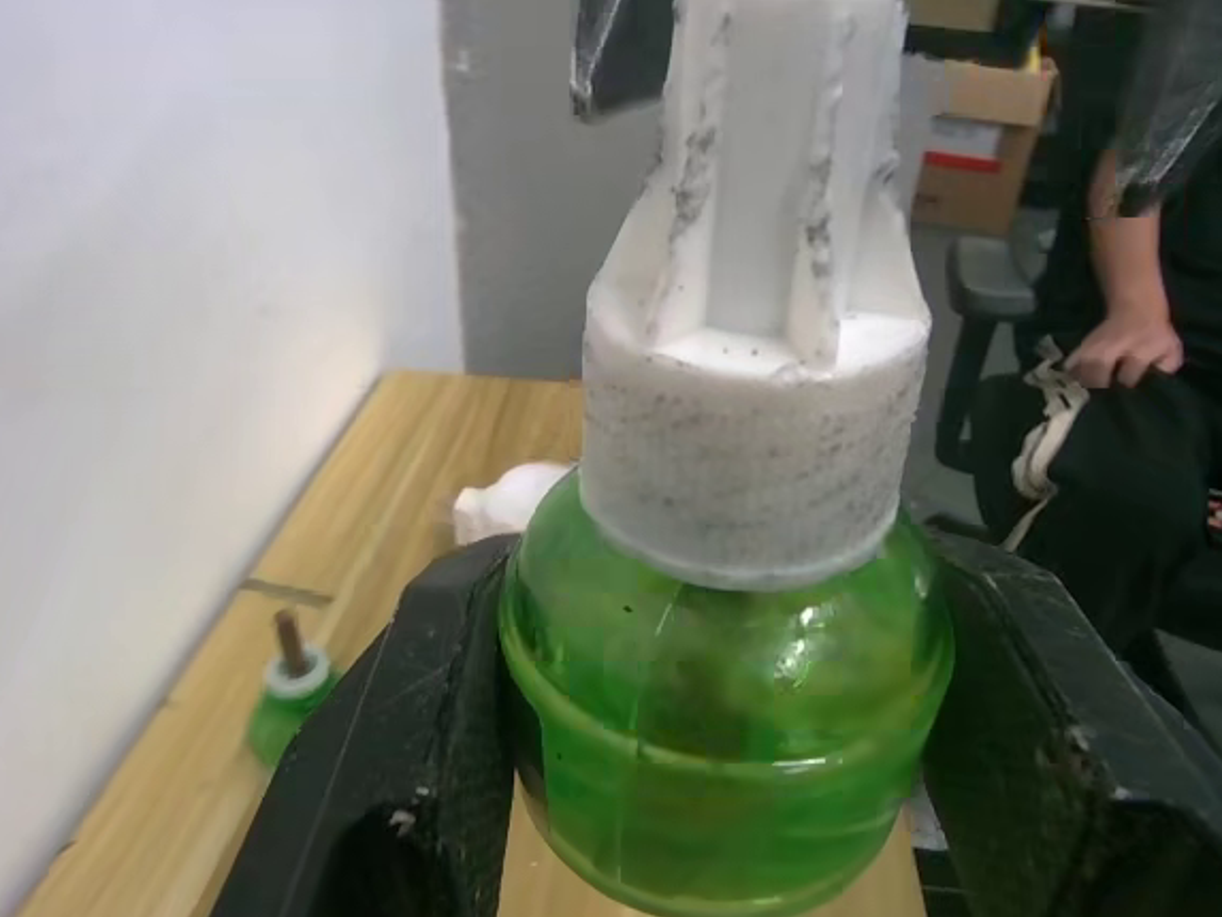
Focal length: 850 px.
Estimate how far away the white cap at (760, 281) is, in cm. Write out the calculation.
Physical span: about 2.3 cm
Endpoints: (598, 276), (917, 287)
Span in pixels = sqrt((917 - 598)^2 + (287 - 276)^2) = 319 px
Distance = focal length * physical span / span in pixels = 850 * 2.3 / 319 = 6.1 cm
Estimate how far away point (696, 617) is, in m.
0.064
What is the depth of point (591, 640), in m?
0.067
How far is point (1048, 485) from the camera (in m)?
0.855
